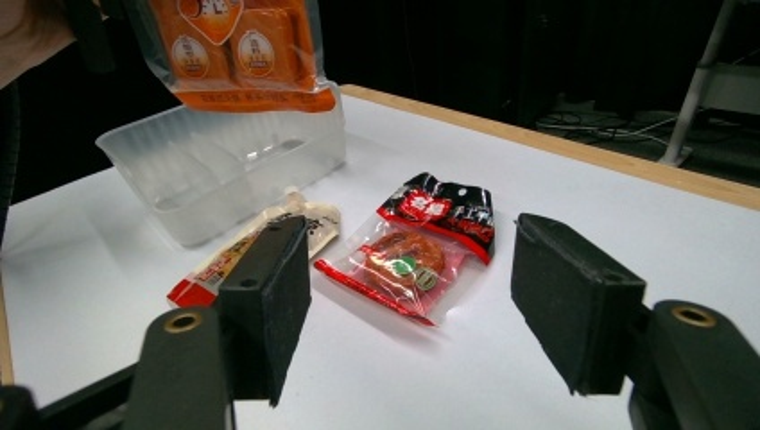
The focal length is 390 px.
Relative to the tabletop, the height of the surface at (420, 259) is 22 mm.
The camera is 229 mm above the tabletop.
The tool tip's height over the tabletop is 156 mm.
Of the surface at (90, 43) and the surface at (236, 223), the surface at (236, 223) is lower.
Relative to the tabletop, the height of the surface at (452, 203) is 18 mm.
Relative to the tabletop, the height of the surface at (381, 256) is 23 mm.
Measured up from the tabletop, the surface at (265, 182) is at 32 mm.
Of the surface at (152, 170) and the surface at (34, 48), the surface at (152, 170) is lower.
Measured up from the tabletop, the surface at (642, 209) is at 0 mm.
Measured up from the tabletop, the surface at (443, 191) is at 20 mm.
